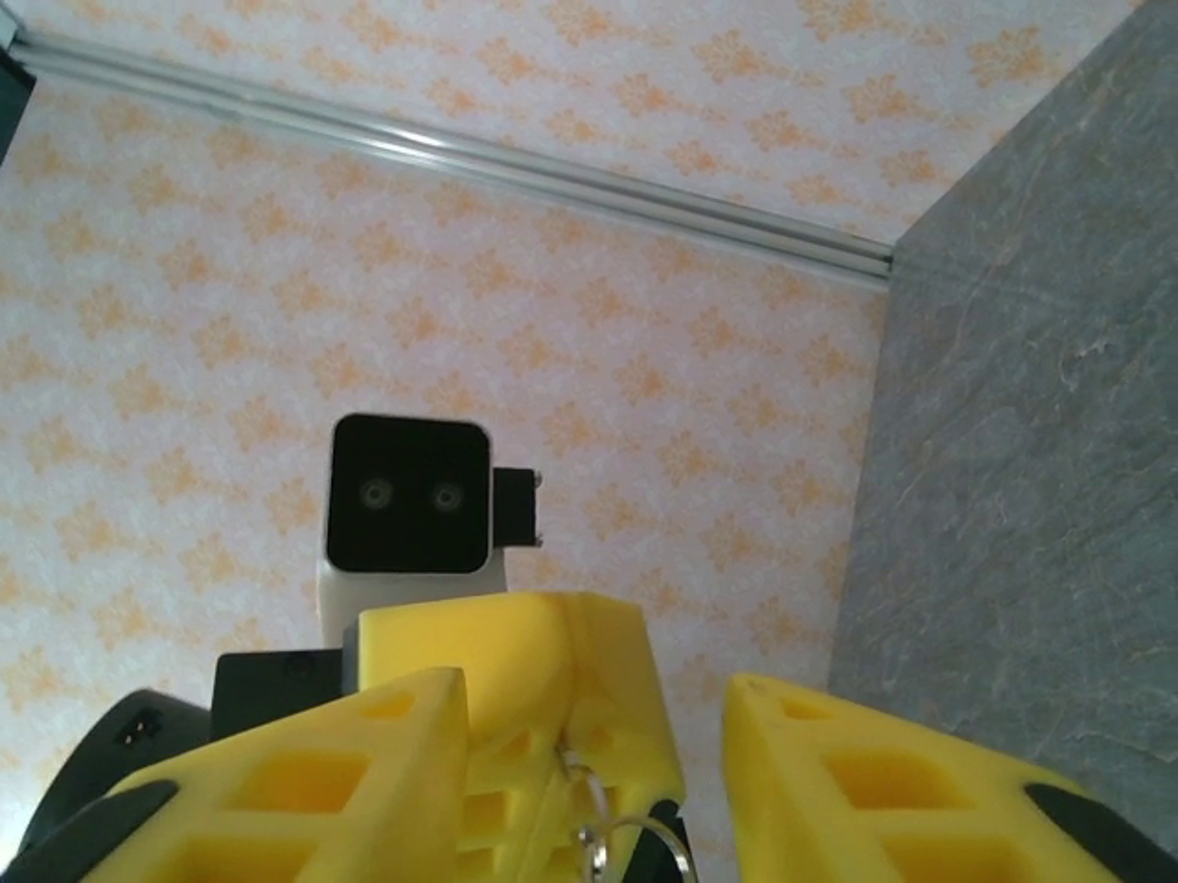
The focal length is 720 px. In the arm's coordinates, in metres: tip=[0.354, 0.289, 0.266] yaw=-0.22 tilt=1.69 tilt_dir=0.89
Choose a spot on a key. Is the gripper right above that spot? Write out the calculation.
Key: pixel (591, 795)
Going straight down, the gripper lands at: (599, 706)
Error right in the image ≈ -0.017 m
Error up in the image ≈ 0.012 m (measured in the arm's xy plane; from this camera angle, the point appears below the landing spot)
Image right, in the arm's axes = (cos(yaw), sin(yaw)) = (cos(-0.22), sin(-0.22)) = (0.976, -0.218)
Image up, in the arm's axes = (-sin(yaw), cos(yaw)) = (0.218, 0.976)
Move = error right · image right + error up · image up = -0.017 · (0.976, -0.218) + 0.012 · (0.218, 0.976) = (-0.014, 0.015) m
Goal = tip + move = (0.354, 0.289) + (-0.014, 0.015) = (0.340, 0.304) m
Distance to move = √((-0.014)² + 0.015²) = 0.021 m
Lined up (within 0.02 m)? 0.021 ≥ 0.02, so no
